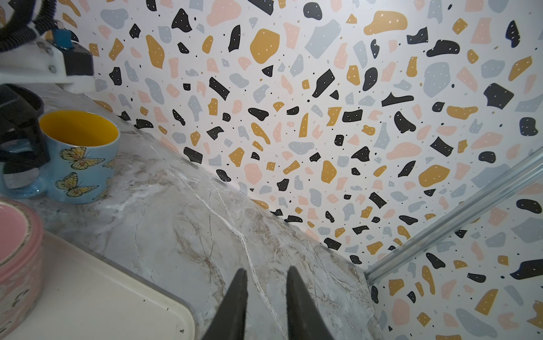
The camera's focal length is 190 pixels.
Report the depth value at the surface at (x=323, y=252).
56.4 cm.

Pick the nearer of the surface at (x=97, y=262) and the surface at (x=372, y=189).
The surface at (x=97, y=262).

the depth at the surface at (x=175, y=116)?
50.4 cm.

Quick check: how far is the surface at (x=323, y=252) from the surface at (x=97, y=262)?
51.4 cm.

